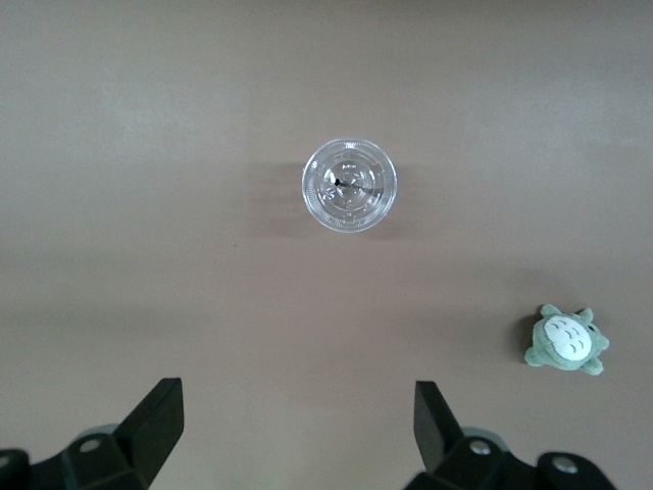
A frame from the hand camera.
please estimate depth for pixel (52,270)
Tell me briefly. That's 57.7 centimetres.
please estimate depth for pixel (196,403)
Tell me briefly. That's 61.6 centimetres.
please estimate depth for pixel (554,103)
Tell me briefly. That's 53.3 centimetres.
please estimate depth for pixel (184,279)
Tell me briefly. That's 57.9 centimetres.
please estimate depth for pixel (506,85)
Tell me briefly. That's 52.9 centimetres.
